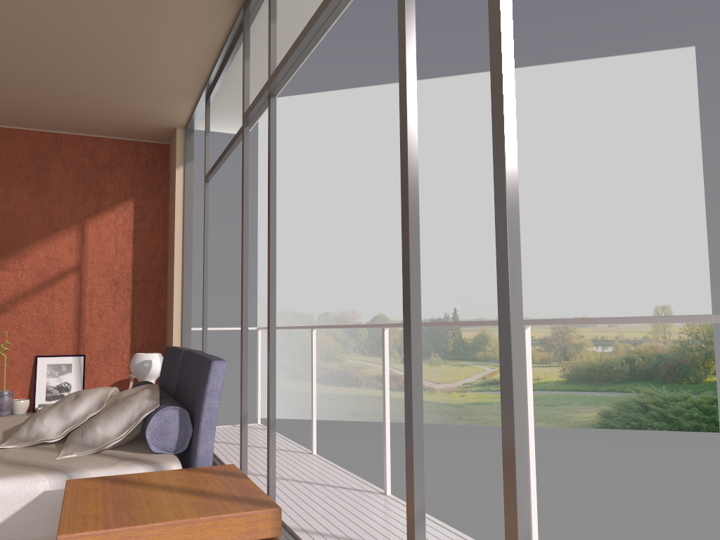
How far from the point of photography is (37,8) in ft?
13.3

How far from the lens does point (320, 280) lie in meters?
23.9

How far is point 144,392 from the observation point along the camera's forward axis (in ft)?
8.90

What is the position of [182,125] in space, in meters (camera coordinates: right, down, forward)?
(-1.83, -1.49, 6.41)

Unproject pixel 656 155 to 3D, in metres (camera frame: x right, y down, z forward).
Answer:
(9.95, -3.83, 20.93)

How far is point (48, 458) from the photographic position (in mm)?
2398

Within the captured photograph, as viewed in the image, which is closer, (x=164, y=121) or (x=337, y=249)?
(x=164, y=121)

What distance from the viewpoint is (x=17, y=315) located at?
20.5 feet

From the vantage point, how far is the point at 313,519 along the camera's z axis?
3231 mm

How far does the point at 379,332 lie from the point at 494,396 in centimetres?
470

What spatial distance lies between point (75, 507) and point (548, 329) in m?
21.0

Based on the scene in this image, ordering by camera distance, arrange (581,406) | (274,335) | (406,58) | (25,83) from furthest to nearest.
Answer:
(581,406), (25,83), (274,335), (406,58)

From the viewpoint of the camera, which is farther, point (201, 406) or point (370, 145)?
point (370, 145)

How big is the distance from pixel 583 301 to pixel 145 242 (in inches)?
690

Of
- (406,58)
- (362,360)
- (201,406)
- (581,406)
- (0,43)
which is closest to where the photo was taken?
(406,58)

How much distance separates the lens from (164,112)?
604cm

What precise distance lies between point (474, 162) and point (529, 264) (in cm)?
420

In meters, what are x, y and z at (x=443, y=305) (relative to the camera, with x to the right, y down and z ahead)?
(3.01, 1.28, 22.50)

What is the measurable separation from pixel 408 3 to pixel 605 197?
2109cm

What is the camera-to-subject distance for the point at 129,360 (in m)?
6.62

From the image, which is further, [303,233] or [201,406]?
[303,233]

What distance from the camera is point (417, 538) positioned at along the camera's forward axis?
69.2 inches

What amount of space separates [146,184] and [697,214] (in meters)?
19.1
